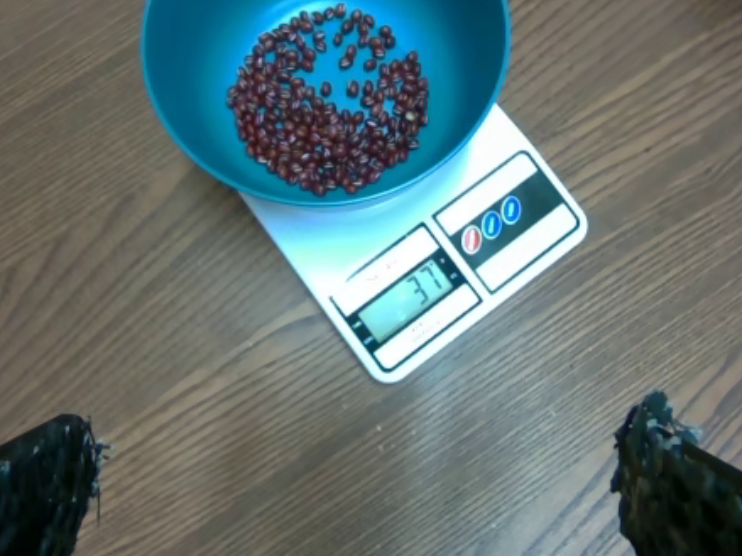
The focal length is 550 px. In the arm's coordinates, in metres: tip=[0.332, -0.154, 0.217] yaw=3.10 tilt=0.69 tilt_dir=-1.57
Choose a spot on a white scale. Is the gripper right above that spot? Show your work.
White scale: at (411, 262)
Where the gripper would land: (372, 402)
Gap right in the image ~ 0.021 m
Gap up in the image ~ 0.077 m
Image right, in the arm's axes = (cos(yaw), sin(yaw)) = (cos(3.10), sin(3.10)) = (-0.999, 0.042)
Image up, in the arm's axes = (-sin(yaw), cos(yaw)) = (-0.042, -0.999)
Move = gap right * image right + gap up * image up = 0.021 * (-0.999, 0.042) + 0.077 * (-0.042, -0.999) = (-0.024, -0.076) m
New position = tip + move = (0.332, -0.154) + (-0.024, -0.076) = (0.308, -0.230) m
Distance to move = sqrt((-0.024)**2 + (-0.076)**2) = 0.080 m
Lined up (within 0.02 m)? 0.080 >= 0.02, so no
